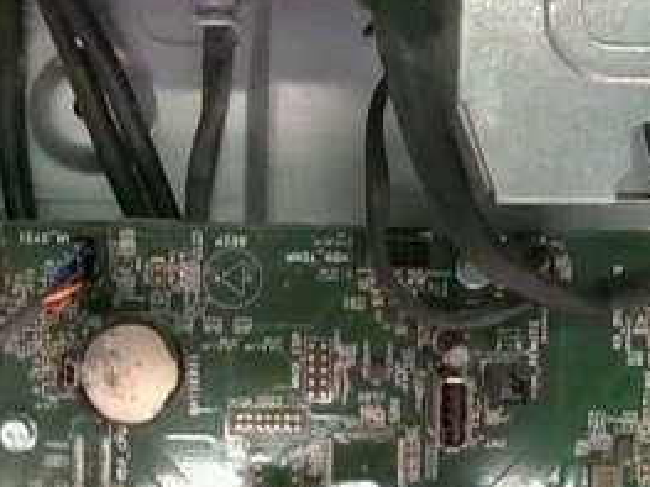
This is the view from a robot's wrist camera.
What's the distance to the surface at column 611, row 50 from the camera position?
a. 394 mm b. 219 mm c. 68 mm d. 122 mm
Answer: d.
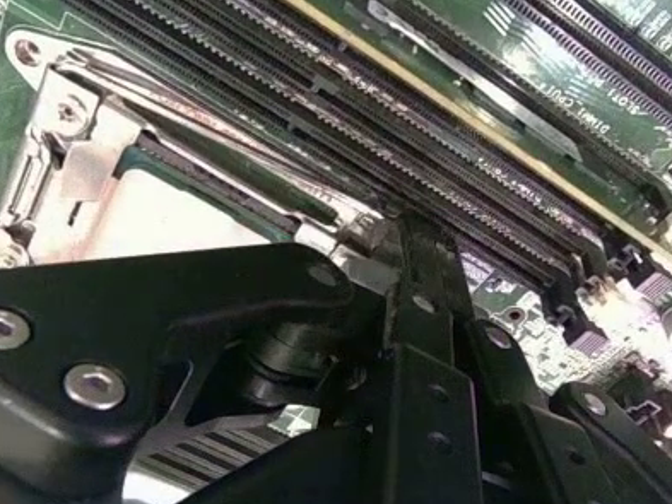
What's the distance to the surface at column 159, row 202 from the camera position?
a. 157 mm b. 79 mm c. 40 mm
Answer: a.
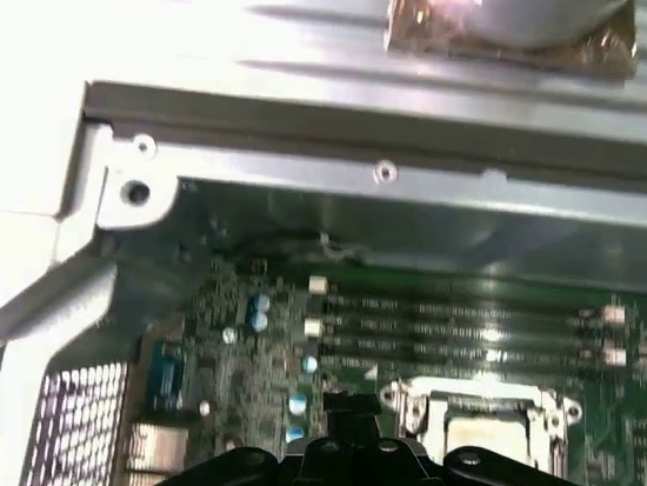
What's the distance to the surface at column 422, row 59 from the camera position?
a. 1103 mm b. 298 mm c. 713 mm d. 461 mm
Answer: b.
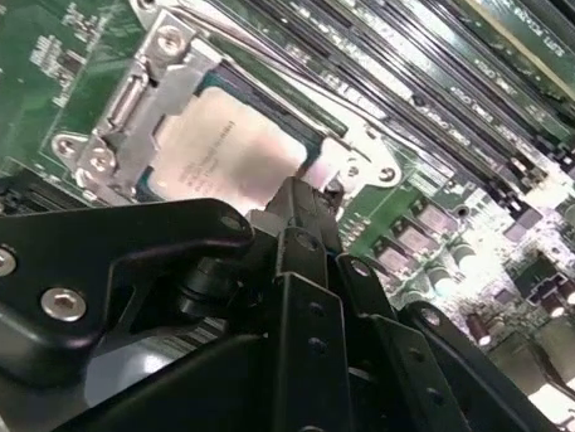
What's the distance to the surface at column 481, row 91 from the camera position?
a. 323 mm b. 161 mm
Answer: b.
